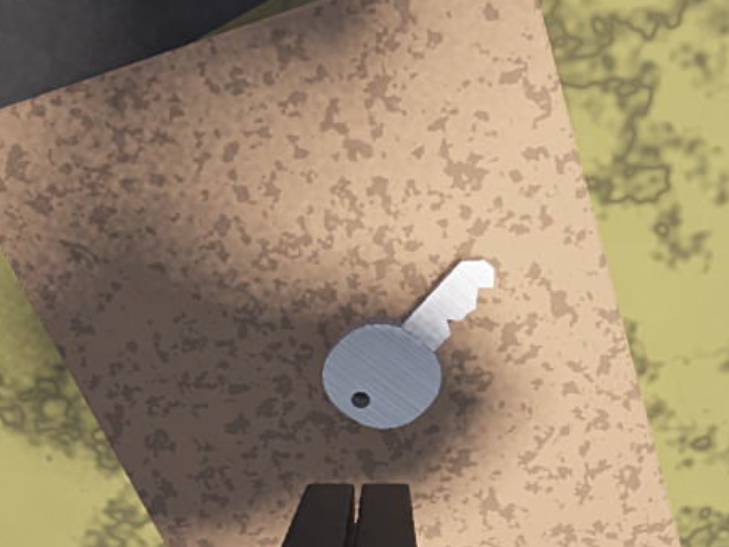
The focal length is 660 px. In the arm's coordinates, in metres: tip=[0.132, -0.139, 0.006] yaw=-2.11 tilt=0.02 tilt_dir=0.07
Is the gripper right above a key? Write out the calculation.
Key: pixel (402, 352)
Spot straight below the gripper: (383, 378)
Error right in the picture ≈ 0.003 m
Error up in the picture ≈ 0.007 m
Picture right, in the arm's axes = (cos(yaw), sin(yaw)) = (cos(-2.11), sin(-2.11)) = (-0.513, -0.858)
Picture up, in the arm's axes = (-sin(yaw), cos(yaw)) = (0.858, -0.513)
Move = error right · picture right + error up · picture up = 0.003 · (-0.513, -0.858) + 0.007 · (0.858, -0.513) = (0.004, -0.006) m
Target = tip + move = (0.132, -0.139) + (0.004, -0.006) = (0.136, -0.145) m
Length of the move = √(0.004² + (-0.006)²) = 0.007 m
Lined up (within 0.02 m)? 0.007 < 0.02, so yes
